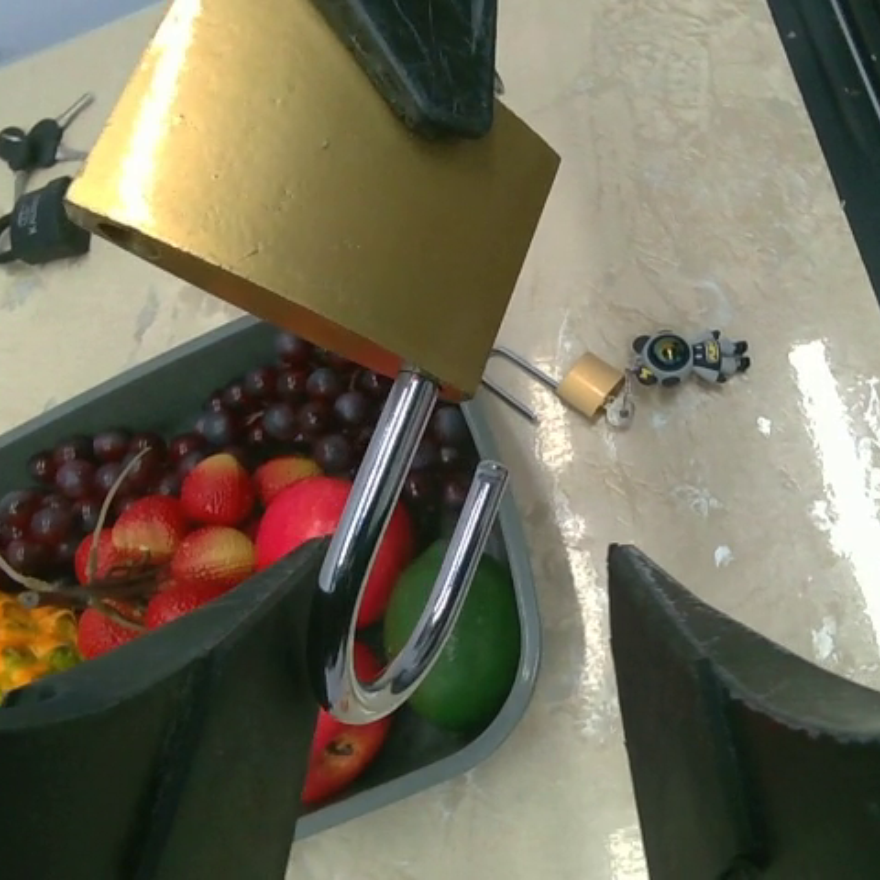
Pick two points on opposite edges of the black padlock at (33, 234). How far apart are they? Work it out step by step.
Actual size: about 5.1 cm
Edges: (22, 196), (42, 263)
Apparent size = sqrt((42 - 22)^2 + (263 - 196)^2) = 70 px
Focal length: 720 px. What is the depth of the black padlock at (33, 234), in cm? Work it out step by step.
Distance from the camera = focal length * actual size / apparent size = 720 * 5.1 / 70 = 52.5 cm
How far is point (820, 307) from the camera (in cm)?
37.3
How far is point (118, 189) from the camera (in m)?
0.097
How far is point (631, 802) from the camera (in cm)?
33.3
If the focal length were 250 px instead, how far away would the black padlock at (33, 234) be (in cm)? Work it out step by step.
Distance from the camera = focal length * actual size / apparent size = 250 * 5.1 / 70 = 18.2 cm
